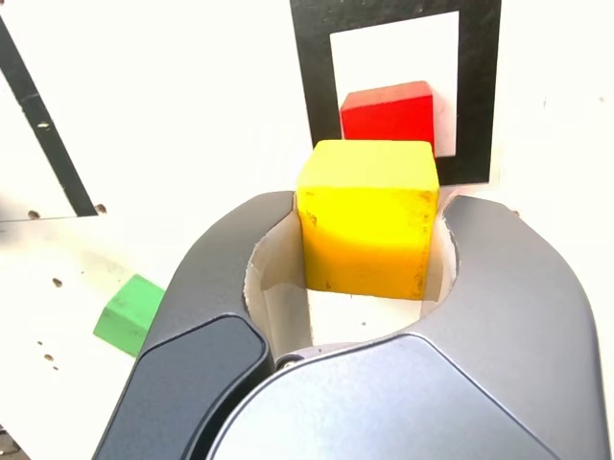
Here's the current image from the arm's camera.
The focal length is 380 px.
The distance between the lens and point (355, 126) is 18 cm.
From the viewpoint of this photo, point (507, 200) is 21 cm away.
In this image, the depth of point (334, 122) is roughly 21 cm.
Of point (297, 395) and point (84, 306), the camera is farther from point (84, 306).
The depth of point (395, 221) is 10 cm.
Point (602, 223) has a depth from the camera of 21 cm.
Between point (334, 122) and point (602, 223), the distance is 16 cm.
